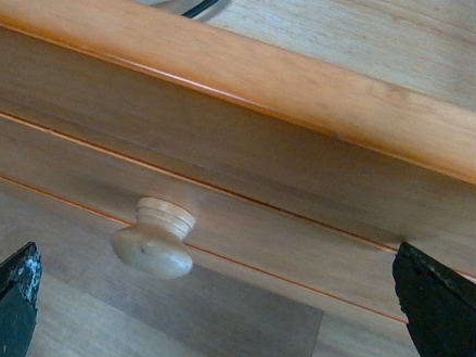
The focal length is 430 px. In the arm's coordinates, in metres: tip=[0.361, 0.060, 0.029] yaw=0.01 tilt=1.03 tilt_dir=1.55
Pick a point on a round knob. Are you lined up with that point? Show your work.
Round knob: at (153, 239)
Going straight down, the gripper lands at: (205, 261)
Error right in the picture ≈ -0.013 m
Error up in the picture ≈ 0.004 m
Picture right, in the arm's axes = (cos(yaw), sin(yaw)) = (cos(0.01), sin(0.01)) = (1.000, 0.010)
Picture up, in the arm's axes = (-sin(yaw), cos(yaw)) = (-0.010, 1.000)
Move = error right * picture right + error up * picture up = -0.013 * (1.000, 0.010) + 0.004 * (-0.010, 1.000) = (-0.013, 0.004) m
New position = tip + move = (0.361, 0.060) + (-0.013, 0.004) = (0.348, 0.064) m
Distance to move = sqrt((-0.013)^2 + 0.004^2) = 0.014 m
Lined up (within 0.02 m)? 0.014 < 0.02, so yes
